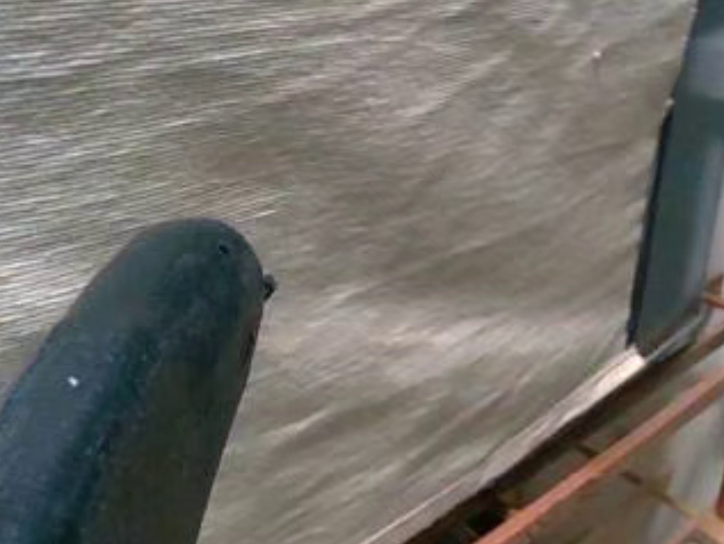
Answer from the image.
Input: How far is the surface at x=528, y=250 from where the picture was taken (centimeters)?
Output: 34.7 cm
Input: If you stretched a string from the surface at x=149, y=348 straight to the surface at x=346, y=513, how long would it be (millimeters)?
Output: 263 mm
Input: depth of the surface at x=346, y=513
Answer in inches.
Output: 12.8 in
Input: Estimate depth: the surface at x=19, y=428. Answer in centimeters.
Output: 6.4 cm
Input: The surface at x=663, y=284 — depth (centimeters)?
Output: 45.1 cm
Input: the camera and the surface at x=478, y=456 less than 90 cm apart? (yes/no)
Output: yes
